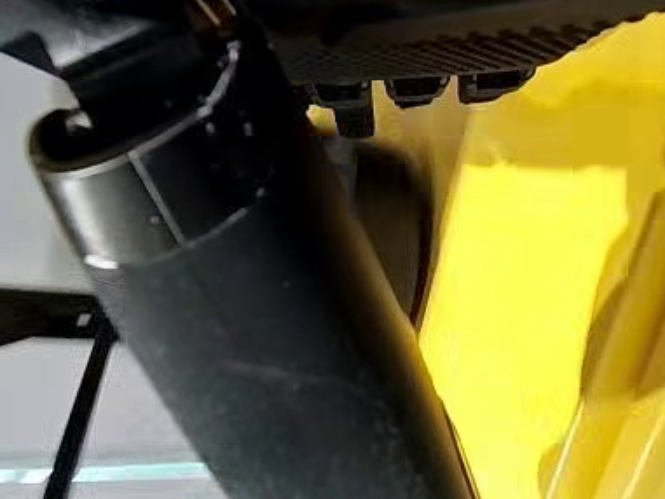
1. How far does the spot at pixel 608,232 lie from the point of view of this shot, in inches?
Approximately 4.5 in.
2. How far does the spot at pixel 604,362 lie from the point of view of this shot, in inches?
Approximately 4.6 in.
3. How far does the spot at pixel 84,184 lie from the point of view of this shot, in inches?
Approximately 1.8 in.
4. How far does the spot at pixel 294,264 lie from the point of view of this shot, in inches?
Approximately 2.0 in.
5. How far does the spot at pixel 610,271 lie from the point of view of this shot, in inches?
Approximately 4.6 in.
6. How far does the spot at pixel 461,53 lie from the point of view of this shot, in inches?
Approximately 2.6 in.
